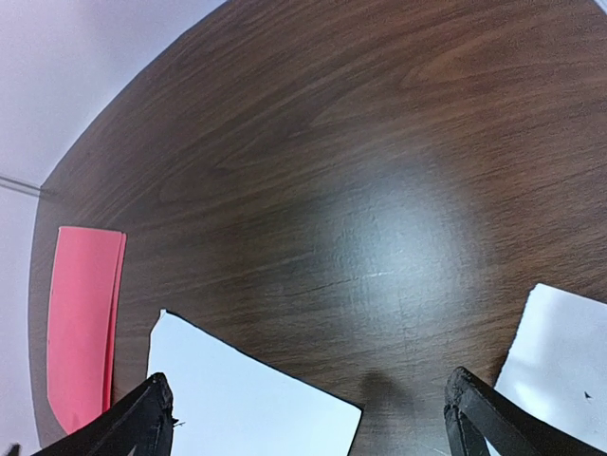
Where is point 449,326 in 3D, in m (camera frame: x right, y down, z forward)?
(0.078, 0.054, 0.158)

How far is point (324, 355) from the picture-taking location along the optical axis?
0.627 feet

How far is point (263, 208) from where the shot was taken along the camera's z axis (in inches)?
9.50

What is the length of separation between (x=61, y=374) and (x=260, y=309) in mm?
446

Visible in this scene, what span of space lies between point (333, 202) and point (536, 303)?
5.45 inches

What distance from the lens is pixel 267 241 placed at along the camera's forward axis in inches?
9.17

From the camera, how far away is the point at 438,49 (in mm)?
192

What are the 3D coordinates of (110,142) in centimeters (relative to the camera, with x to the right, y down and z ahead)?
(-31.2, -13.6, 44.3)

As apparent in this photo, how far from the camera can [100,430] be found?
5.6 centimetres

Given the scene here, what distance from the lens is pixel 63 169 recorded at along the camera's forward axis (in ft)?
1.932

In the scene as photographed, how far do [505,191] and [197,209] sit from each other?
24.3cm

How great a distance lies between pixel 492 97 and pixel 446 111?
0.107 feet

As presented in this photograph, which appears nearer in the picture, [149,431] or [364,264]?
[149,431]

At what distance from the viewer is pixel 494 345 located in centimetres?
14.2

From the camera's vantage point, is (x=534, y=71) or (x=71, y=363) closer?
(x=534, y=71)

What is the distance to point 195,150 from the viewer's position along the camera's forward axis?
0.995 ft

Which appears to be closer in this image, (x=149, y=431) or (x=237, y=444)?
(x=149, y=431)
